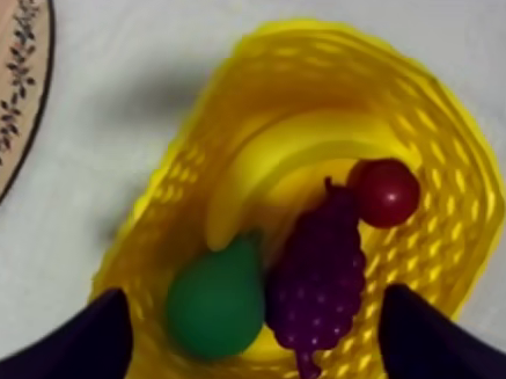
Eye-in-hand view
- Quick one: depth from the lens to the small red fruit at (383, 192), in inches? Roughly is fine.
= 11
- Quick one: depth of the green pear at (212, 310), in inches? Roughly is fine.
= 10
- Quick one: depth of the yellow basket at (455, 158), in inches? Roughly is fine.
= 10
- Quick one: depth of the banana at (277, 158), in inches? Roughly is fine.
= 11
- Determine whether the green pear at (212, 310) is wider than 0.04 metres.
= yes
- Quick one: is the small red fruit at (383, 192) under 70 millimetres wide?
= yes
